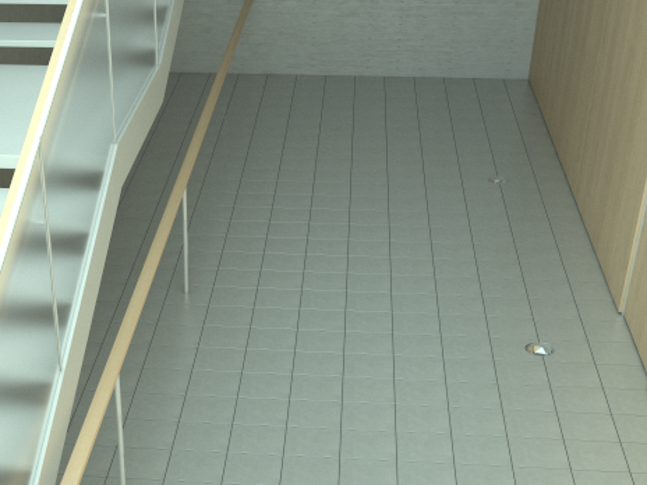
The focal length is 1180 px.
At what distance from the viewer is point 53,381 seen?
5.07 metres

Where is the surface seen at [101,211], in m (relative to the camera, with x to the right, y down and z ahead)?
(-1.11, -0.15, 6.03)

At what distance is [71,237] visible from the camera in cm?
542

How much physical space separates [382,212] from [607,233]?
1912 mm

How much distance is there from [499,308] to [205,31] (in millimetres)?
6497

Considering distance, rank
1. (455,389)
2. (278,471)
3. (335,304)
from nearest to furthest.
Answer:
(278,471) → (455,389) → (335,304)

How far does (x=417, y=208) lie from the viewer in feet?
34.0

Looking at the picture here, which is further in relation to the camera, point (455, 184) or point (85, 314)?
point (455, 184)

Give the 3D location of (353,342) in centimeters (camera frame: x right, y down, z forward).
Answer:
(20, 66, 806)

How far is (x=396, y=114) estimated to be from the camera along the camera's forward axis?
503 inches

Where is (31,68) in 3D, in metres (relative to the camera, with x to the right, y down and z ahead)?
(-1.90, -1.10, 8.01)

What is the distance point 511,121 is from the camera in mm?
12616

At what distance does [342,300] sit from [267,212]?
178 centimetres

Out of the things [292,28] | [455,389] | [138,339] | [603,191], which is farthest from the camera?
[292,28]

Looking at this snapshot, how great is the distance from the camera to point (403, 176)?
36.4 ft

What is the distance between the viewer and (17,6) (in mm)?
10322

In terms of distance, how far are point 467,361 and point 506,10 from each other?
266 inches

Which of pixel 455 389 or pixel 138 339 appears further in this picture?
pixel 138 339

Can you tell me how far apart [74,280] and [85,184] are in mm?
494

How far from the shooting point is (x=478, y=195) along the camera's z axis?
35.0 feet

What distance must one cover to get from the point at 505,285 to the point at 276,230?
6.39 ft

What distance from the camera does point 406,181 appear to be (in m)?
11.0

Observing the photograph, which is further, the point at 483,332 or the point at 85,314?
the point at 483,332
